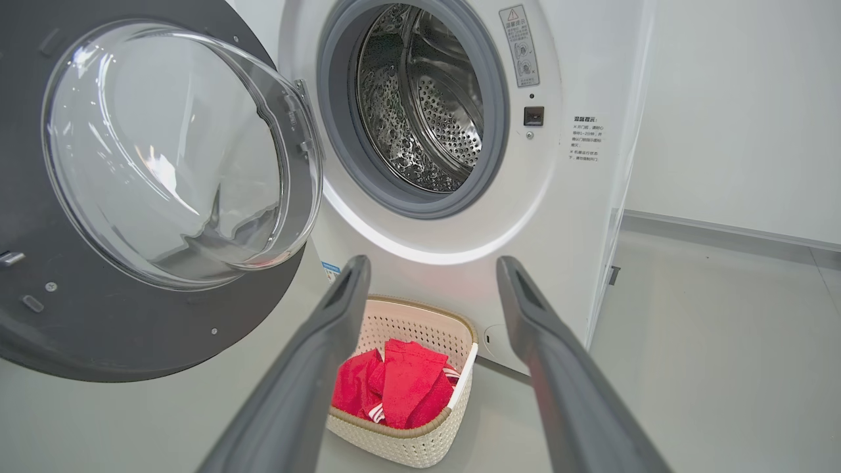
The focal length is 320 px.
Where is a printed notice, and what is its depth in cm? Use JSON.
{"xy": [588, 133], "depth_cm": 31.2}
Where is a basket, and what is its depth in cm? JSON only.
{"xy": [398, 319], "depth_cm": 59.2}
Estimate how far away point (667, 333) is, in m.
0.618
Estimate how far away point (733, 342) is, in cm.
57.1
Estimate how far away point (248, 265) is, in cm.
37.3
